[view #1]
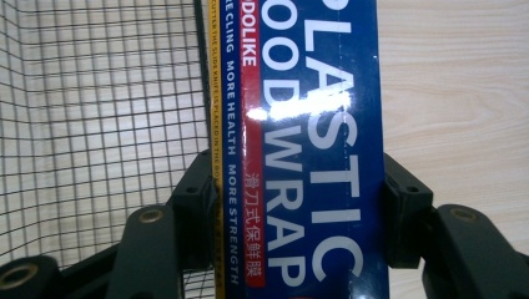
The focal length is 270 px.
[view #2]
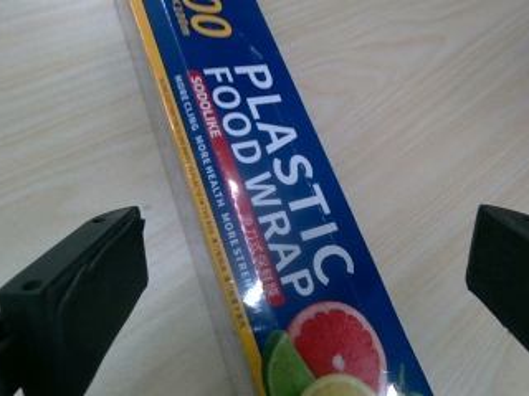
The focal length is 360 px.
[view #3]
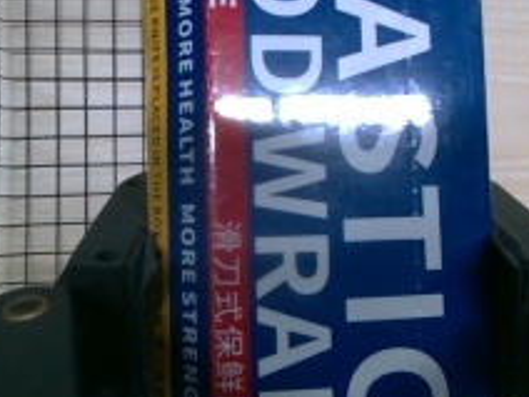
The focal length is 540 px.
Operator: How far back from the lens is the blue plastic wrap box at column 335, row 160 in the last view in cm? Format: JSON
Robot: {"answer_cm": 7.5}
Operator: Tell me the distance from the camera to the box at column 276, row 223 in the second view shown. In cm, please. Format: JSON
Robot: {"answer_cm": 11.4}
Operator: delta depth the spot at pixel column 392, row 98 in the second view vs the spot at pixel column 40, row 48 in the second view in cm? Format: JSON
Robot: {"answer_cm": 3.6}
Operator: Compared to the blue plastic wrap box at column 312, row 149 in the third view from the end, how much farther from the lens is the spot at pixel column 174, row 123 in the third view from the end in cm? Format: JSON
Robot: {"answer_cm": 15.7}
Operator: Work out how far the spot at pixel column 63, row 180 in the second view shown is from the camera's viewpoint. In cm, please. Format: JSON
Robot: {"answer_cm": 16.0}
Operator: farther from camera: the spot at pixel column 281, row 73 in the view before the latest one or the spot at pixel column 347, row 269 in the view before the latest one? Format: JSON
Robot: {"answer": "spot at pixel column 281, row 73 in the view before the latest one"}
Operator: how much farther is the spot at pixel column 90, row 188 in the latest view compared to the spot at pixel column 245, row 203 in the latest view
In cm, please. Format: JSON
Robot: {"answer_cm": 17.2}
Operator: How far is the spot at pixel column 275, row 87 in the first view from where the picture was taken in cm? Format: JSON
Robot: {"answer_cm": 7.5}
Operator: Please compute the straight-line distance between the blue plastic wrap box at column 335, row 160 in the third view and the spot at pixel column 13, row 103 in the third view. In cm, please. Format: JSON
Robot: {"answer_cm": 20.8}
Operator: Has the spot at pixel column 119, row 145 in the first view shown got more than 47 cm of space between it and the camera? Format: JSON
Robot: {"answer": false}
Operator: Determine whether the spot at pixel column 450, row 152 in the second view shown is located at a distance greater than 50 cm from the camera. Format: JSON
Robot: {"answer": false}
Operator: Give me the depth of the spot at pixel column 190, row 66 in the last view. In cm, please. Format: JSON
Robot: {"answer_cm": 7.4}
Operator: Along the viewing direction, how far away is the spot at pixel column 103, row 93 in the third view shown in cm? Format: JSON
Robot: {"answer_cm": 24.4}
